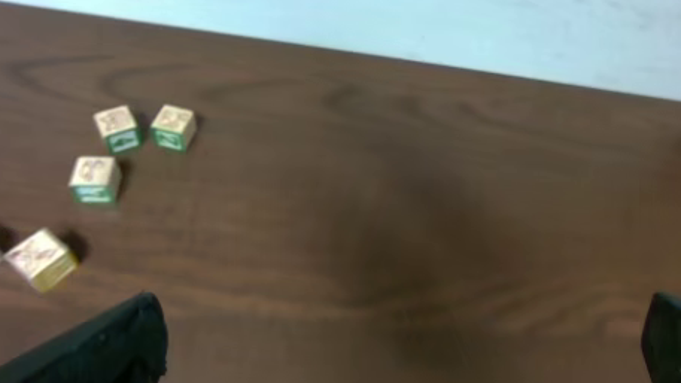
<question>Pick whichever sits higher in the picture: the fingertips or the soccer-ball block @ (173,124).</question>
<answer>The soccer-ball block @ (173,124) is higher in the picture.</answer>
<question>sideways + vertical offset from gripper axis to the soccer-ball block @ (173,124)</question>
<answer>It's 8.6 in to the left and 3.6 in down.</answer>
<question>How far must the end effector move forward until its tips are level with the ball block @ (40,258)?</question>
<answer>That'd be 9.0 in.</answer>
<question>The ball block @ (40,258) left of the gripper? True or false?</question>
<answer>true</answer>
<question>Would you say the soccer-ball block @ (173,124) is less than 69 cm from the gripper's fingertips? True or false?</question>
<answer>true</answer>
